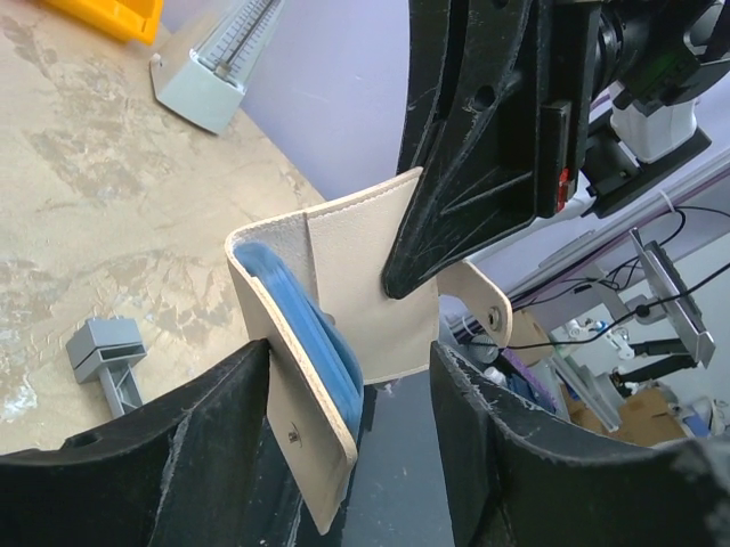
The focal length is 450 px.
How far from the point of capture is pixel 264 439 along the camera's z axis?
0.371m

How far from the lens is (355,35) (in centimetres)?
64.9

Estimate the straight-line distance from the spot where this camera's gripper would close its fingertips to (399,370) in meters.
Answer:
0.061

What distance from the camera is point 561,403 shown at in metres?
1.141

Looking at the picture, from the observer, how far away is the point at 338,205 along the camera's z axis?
0.488ft

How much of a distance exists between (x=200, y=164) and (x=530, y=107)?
455 mm

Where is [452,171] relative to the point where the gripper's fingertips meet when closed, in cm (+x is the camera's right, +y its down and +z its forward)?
(3.8, -6.3, 1.6)

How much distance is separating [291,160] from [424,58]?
0.607 metres

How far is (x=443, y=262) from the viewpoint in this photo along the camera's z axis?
0.182 meters

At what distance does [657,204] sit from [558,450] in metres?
0.756

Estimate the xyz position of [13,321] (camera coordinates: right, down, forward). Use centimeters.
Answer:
(-22.5, 2.8, 27.5)

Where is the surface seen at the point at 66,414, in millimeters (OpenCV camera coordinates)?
(-187, 84, 269)

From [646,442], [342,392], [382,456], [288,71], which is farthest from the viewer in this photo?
[646,442]

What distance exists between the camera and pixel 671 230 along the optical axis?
714mm

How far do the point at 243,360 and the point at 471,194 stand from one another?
11.2 centimetres

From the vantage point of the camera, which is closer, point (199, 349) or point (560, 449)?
point (560, 449)

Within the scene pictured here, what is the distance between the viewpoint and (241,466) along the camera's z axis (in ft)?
0.366

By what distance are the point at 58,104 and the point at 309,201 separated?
0.360 m

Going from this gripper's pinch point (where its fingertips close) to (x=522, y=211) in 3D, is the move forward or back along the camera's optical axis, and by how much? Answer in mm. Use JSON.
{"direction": "forward", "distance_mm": 48}

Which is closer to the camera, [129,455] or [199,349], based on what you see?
[129,455]

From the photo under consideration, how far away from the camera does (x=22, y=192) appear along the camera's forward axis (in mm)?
330

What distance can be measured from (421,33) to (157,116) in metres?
0.449

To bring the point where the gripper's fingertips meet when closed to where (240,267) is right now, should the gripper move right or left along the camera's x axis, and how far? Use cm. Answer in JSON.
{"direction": "left", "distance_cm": 3.0}

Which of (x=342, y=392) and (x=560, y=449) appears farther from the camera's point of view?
(x=342, y=392)

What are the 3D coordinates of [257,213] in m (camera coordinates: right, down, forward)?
(-0.147, -0.081, 0.568)

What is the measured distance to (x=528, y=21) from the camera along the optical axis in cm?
15.3

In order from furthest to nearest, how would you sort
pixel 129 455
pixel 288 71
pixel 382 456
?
pixel 288 71
pixel 382 456
pixel 129 455
